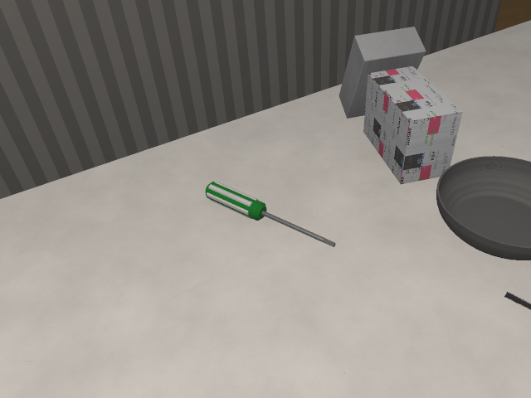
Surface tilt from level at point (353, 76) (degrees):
90
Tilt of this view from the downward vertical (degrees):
50
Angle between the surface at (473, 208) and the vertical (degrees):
90
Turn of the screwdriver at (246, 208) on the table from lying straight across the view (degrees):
37
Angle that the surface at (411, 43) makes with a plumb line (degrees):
65
